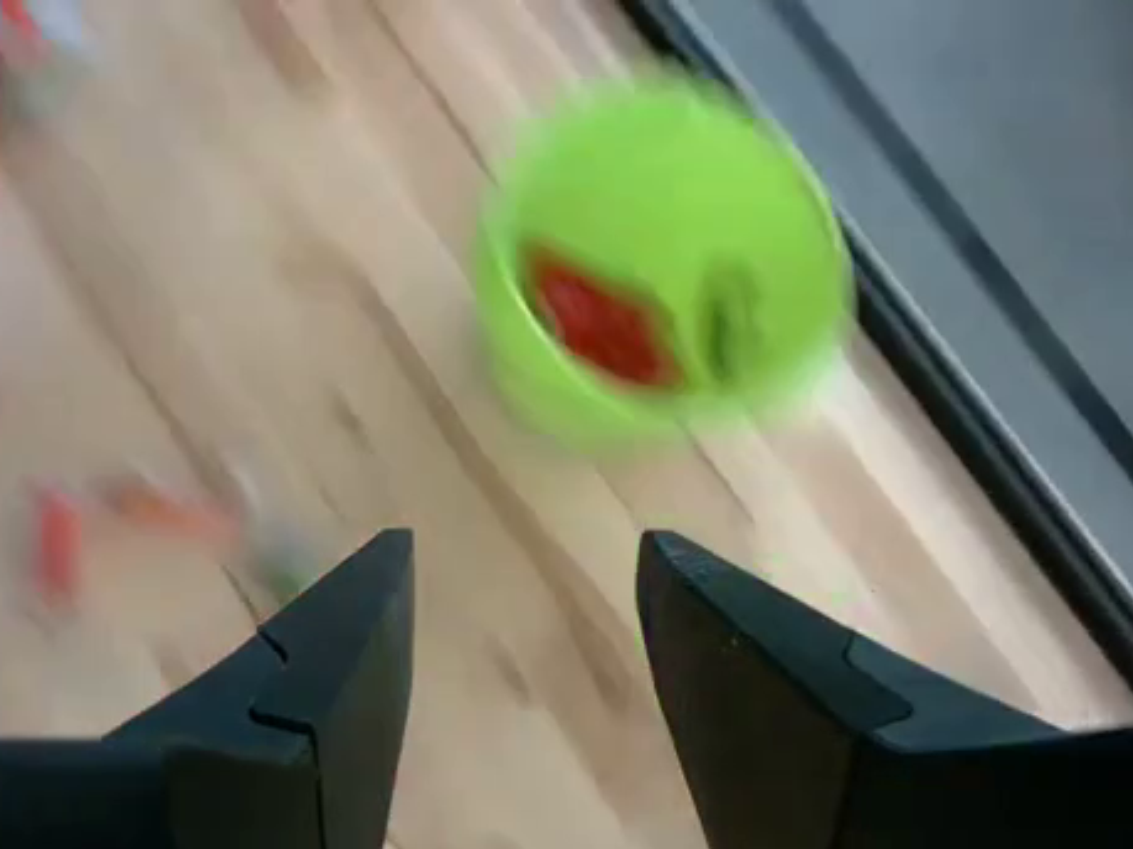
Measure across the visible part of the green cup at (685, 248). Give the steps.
Physical size ≈ 15.0 cm
Opposite edges: (479, 298), (829, 214)
Size in the image = sqrt((829 - 479)^2 + (298 - 214)^2) = 360 px
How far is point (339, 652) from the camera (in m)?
0.07
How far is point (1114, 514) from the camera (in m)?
1.46
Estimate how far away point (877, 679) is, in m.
0.07
